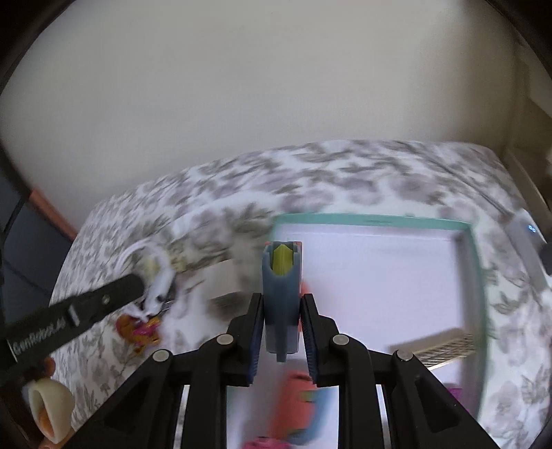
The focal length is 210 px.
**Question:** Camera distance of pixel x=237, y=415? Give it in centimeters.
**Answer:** 15.6 cm

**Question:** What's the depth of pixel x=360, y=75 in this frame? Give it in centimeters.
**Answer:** 25.2 cm

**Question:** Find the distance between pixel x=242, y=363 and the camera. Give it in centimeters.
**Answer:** 6.9 cm

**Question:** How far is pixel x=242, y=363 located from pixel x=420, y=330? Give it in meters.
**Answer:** 0.173 m

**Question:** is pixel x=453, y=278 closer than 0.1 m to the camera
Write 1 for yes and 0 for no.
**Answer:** 0

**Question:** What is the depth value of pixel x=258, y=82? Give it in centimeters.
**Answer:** 29.4 cm

